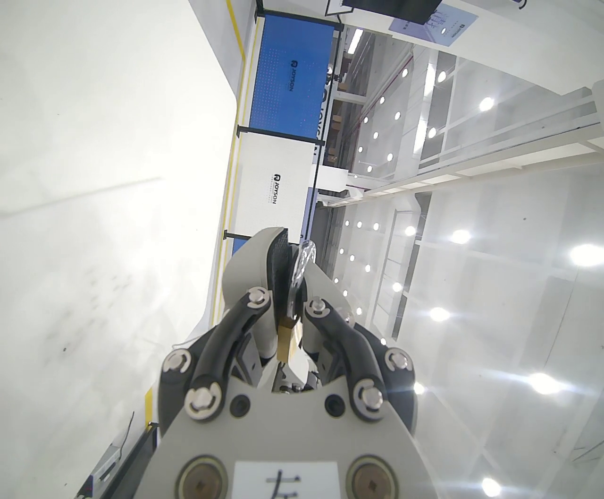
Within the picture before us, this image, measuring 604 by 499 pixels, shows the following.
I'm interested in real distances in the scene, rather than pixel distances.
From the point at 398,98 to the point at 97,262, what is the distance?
6.078m

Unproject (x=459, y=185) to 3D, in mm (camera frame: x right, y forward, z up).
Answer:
(2761, 3648, 1066)

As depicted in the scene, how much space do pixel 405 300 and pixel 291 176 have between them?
3.454 meters

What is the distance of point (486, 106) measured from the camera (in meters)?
2.978

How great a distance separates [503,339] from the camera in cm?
292.0

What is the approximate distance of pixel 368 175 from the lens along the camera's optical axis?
18.552ft

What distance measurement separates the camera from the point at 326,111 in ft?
9.373

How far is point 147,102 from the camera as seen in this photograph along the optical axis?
0.237 metres

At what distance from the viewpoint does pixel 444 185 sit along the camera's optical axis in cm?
391.7

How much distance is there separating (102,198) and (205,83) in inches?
10.91

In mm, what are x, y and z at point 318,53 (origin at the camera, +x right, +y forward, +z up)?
(307, 2679, 2421)

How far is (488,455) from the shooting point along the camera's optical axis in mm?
2954

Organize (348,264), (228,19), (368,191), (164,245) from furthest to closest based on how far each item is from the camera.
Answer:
(348,264) > (368,191) > (228,19) > (164,245)

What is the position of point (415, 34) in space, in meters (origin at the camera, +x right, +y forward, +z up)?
(1.444, 2.457, 2.534)

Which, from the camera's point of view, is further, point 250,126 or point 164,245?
point 250,126

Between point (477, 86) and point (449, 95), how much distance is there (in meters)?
0.498

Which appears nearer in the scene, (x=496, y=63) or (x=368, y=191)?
(x=496, y=63)

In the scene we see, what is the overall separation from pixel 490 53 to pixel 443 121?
4.602 feet

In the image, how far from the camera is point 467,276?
11.217ft

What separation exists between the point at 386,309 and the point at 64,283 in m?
5.524

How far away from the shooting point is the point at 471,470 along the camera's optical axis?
10.093 ft

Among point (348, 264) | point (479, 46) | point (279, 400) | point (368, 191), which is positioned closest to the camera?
point (279, 400)

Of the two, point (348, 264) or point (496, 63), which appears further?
point (348, 264)
